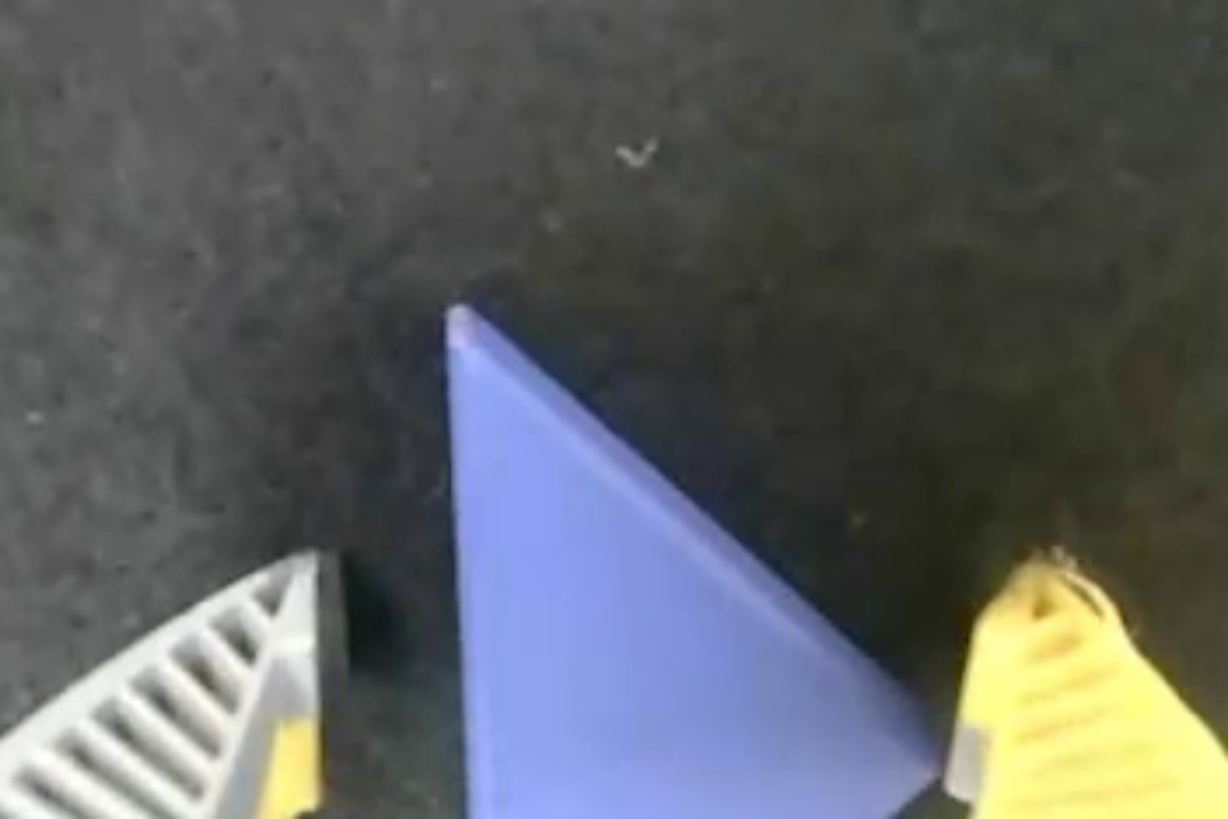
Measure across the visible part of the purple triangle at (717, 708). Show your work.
Actual size ≈ 3.3 cm
Opposite edges: (465, 720), (909, 700)
Size in the image = √((909 - 465)² + (720 - 700)²) = 444 px
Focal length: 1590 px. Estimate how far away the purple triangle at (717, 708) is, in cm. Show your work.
Distance = focal length × actual size / size in the image = 1590 × 3.3 / 444 = 11.8 cm
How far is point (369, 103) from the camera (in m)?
0.11
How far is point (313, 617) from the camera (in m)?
0.11
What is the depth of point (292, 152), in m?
0.11
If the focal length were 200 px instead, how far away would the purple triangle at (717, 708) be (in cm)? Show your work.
Distance = focal length × actual size / size in the image = 200 × 3.3 / 444 = 1.5 cm
